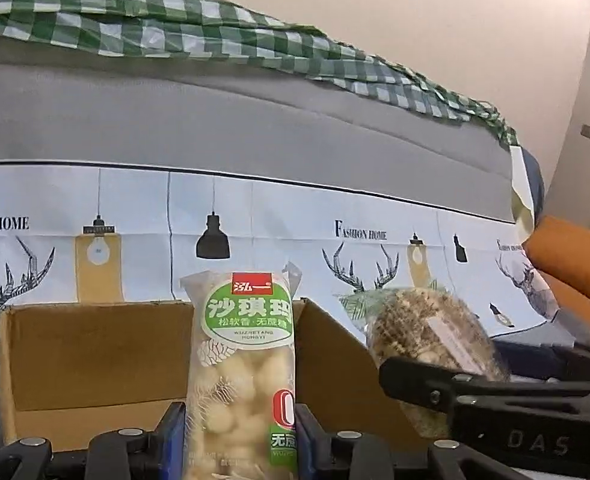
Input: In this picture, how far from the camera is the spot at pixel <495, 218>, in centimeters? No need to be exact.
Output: 114
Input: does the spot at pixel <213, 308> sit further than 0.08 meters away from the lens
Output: Yes
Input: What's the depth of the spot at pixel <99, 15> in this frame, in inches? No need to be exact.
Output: 19
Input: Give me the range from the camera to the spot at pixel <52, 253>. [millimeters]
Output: 489
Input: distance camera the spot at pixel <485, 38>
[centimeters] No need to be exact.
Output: 113
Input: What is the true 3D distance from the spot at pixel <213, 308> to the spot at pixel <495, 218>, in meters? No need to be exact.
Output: 1.15
